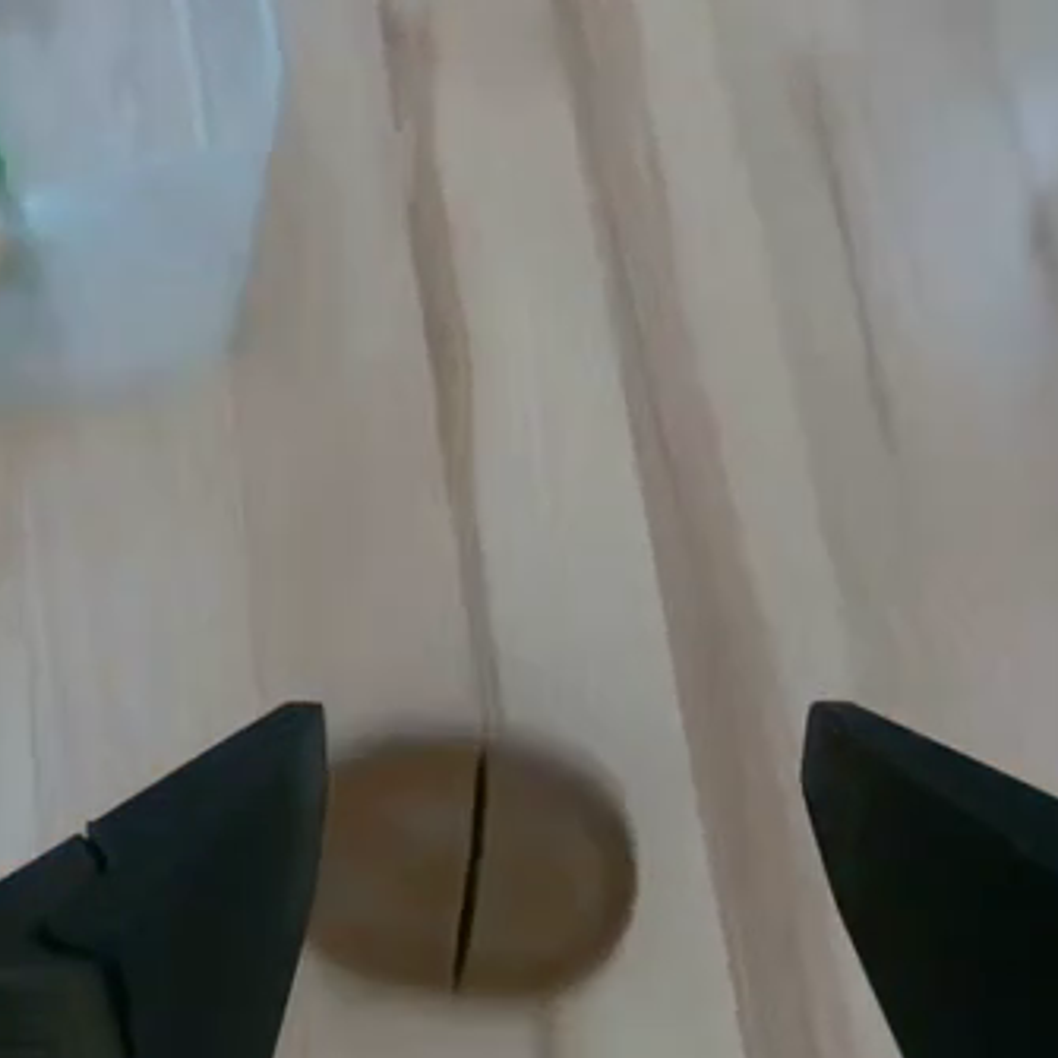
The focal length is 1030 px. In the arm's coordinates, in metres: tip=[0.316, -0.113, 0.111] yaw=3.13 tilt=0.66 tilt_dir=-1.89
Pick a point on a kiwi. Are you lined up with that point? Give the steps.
Kiwi: pixel (478, 866)
Spot straight below the gripper: (442, 803)
Offset right in the image ≈ 0.006 m
Offset up in the image ≈ -0.011 m
Image right, in the arm's axes = (cos(yaw), sin(yaw)) = (cos(3.13), sin(3.13)) = (-1.000, 0.012)
Image up, in the arm's axes = (-sin(yaw), cos(yaw)) = (-0.012, -1.000)
Move = offset right × image right + offset up × image up = 0.006 × (-1.000, 0.012) + (-0.011) × (-0.012, -1.000) = (-0.006, 0.011) m
Goal = tip + move = (0.316, -0.113) + (-0.006, 0.011) = (0.310, -0.102) m
Length of the move = √((-0.006)² + 0.011²) = 0.013 m
Lined up (within 0.02 m)? 0.013 < 0.02, so yes
